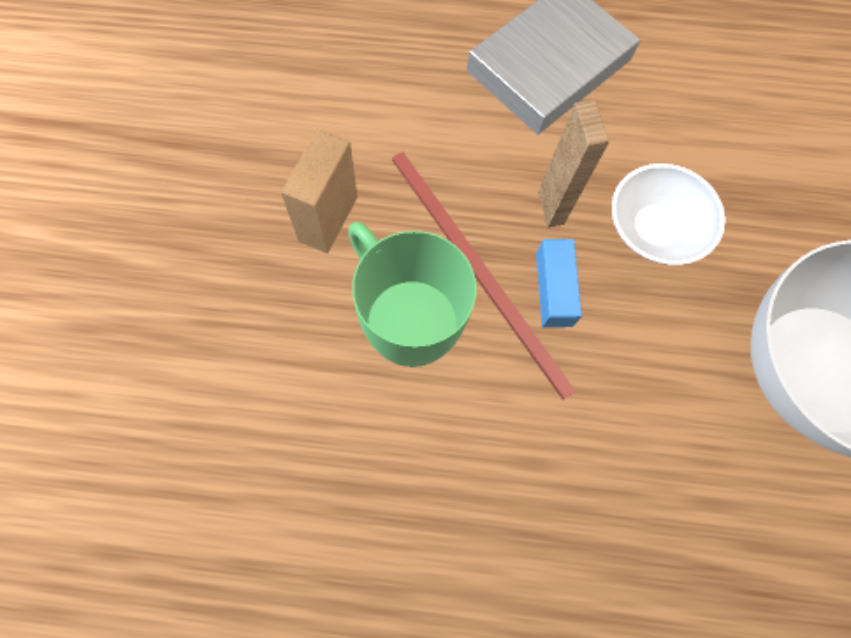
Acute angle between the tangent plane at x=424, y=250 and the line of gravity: 2 degrees
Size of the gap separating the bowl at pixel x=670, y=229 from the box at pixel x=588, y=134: 3 centimetres
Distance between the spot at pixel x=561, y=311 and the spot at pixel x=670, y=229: 13 centimetres
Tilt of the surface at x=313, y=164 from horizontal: 0 degrees
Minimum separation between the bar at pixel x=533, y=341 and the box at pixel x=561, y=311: 1 centimetre
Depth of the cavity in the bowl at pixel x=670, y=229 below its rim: 2 centimetres
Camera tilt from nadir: 19 degrees
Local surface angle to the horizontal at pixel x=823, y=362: 0 degrees
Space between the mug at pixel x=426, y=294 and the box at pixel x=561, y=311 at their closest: 6 centimetres
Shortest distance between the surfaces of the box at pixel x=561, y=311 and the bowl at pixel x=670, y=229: 4 centimetres
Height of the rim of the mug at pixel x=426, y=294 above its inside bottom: 8 centimetres
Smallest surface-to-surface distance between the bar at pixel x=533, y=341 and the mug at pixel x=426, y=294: 3 centimetres
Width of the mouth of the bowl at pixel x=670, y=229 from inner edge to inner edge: 8 centimetres
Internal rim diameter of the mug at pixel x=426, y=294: 8 centimetres
